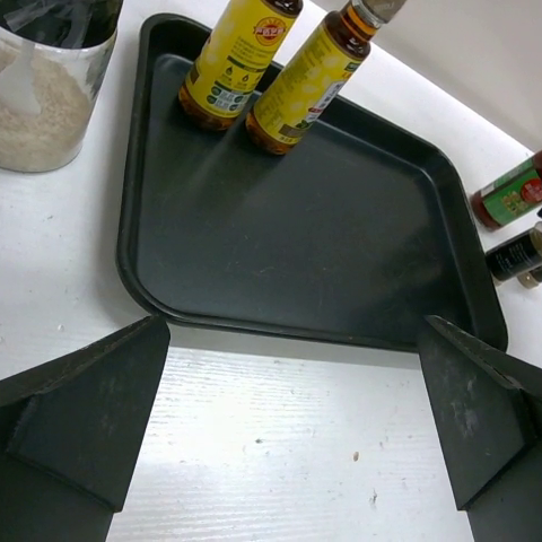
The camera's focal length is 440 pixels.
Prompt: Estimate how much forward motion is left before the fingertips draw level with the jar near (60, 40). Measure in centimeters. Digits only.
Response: 10

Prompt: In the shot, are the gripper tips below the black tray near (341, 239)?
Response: yes

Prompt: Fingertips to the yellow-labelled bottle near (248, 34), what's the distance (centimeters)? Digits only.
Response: 20

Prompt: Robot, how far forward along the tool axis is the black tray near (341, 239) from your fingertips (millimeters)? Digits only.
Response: 167

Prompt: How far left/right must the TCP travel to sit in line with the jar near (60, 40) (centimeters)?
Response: left 9

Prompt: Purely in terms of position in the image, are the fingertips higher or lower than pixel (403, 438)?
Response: higher

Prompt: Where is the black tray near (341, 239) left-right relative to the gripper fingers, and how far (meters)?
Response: right 0.03

